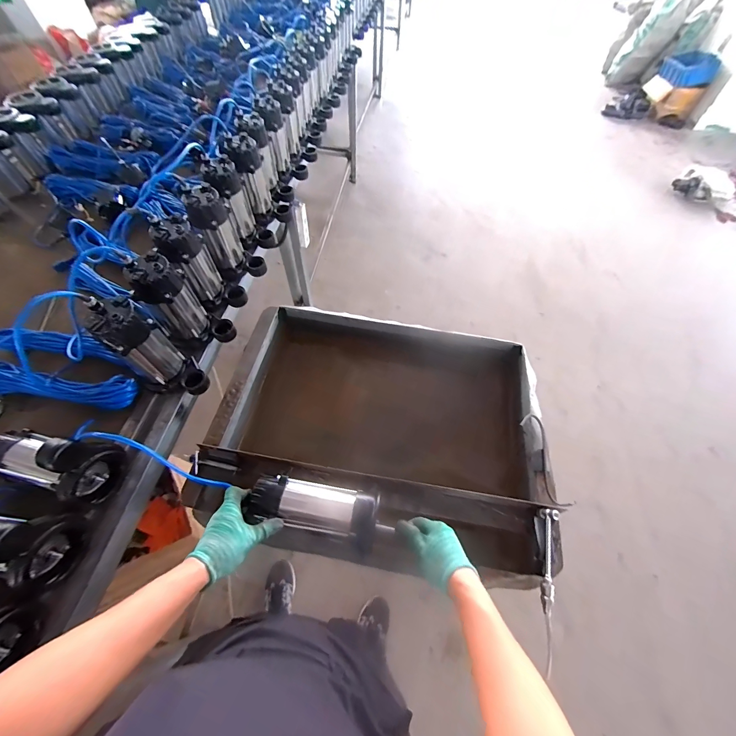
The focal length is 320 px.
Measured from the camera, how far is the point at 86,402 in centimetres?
71.8

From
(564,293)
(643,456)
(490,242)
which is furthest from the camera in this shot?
(490,242)

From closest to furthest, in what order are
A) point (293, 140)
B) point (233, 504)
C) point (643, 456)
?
1. point (233, 504)
2. point (293, 140)
3. point (643, 456)

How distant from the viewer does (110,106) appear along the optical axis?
58.05 inches

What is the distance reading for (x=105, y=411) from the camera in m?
0.76

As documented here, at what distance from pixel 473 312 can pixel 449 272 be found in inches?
13.92

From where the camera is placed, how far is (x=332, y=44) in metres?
1.55

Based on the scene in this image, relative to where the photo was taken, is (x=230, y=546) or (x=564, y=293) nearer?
(x=230, y=546)

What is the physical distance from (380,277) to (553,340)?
112.7 centimetres

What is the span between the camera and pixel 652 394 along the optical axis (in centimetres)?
167.6

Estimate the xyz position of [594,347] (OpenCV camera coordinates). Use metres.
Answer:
(1.307, -0.119, 1.860)

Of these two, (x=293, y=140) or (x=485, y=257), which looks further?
(x=485, y=257)

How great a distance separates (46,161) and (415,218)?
2.08 metres

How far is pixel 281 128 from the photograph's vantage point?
1.13 meters

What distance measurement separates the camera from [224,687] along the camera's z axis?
309mm

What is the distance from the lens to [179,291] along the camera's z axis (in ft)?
2.35

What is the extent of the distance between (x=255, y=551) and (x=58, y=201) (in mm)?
1496

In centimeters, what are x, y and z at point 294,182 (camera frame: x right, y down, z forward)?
(-29.1, -73.7, 128.4)

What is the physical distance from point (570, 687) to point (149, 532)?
1.72 m

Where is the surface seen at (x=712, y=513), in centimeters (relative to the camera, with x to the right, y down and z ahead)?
(153.6, 64.8, 143.7)

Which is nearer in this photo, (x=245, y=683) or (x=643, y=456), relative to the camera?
(x=245, y=683)

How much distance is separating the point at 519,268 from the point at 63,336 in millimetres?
2398

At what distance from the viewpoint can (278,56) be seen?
1.30m
